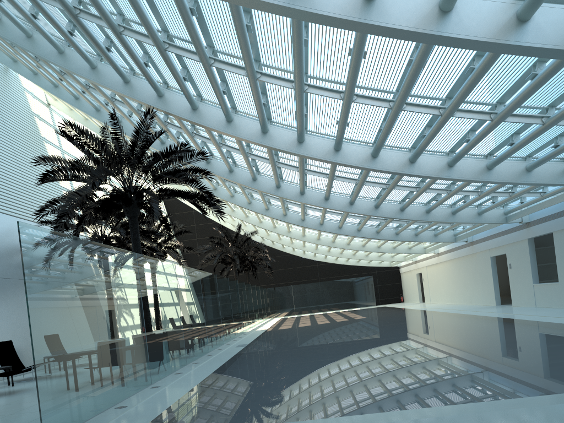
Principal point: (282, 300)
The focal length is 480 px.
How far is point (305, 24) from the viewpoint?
25.0 feet

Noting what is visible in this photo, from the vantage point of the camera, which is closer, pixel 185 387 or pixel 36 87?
pixel 185 387

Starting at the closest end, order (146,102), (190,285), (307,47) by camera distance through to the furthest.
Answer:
(307,47), (146,102), (190,285)

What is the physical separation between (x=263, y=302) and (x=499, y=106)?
28.5 m

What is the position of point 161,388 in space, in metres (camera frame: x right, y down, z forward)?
(-2.27, 1.63, 9.01)

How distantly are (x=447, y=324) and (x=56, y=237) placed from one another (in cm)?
1269

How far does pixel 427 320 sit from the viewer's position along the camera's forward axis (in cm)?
1877

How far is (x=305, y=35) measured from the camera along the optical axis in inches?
302

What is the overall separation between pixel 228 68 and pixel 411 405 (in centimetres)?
733

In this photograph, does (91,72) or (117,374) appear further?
(91,72)

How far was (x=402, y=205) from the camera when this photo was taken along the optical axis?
57.7 feet

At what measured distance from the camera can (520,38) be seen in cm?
594

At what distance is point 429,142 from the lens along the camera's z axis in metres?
10.6

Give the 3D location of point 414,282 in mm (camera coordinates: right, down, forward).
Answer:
(10397, -1416, 37692)

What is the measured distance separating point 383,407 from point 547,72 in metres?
5.57

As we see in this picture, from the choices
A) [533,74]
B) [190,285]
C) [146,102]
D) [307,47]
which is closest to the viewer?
[533,74]

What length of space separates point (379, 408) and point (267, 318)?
33.6 meters

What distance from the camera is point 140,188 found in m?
12.1

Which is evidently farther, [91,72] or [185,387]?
[91,72]

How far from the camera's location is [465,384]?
644 centimetres

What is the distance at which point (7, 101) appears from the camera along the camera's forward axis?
20676 mm

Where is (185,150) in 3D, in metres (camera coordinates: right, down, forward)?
(-2.42, -3.77, 12.02)

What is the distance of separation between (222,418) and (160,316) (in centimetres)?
506
